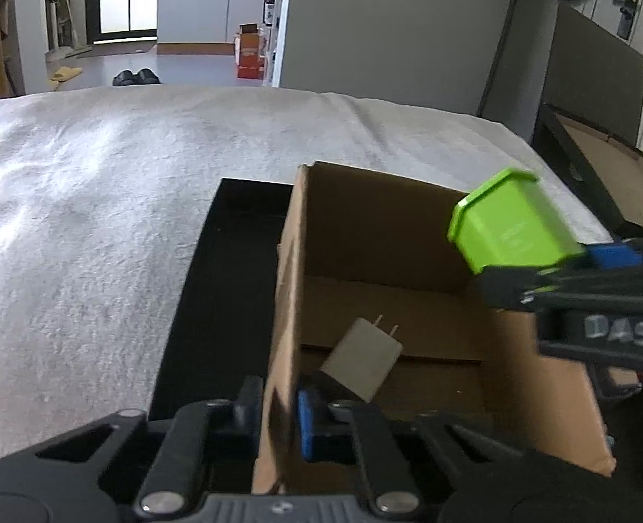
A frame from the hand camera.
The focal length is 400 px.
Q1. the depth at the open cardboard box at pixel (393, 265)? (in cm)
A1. 28.0

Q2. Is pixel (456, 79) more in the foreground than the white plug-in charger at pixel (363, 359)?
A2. No

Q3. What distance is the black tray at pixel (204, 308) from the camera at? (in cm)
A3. 25.1

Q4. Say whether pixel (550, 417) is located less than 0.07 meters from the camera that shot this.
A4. No

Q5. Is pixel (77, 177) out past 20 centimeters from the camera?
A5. Yes

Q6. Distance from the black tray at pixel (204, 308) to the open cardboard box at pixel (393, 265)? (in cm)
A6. 13.2

